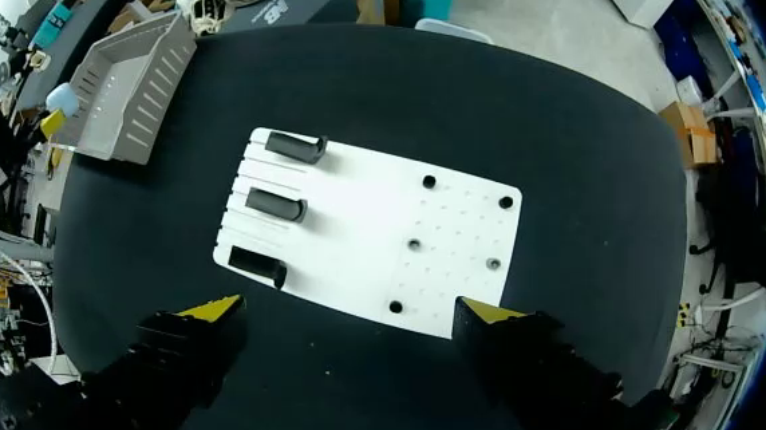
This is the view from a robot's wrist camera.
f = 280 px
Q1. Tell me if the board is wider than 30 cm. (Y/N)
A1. N

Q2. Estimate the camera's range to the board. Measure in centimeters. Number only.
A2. 26.4

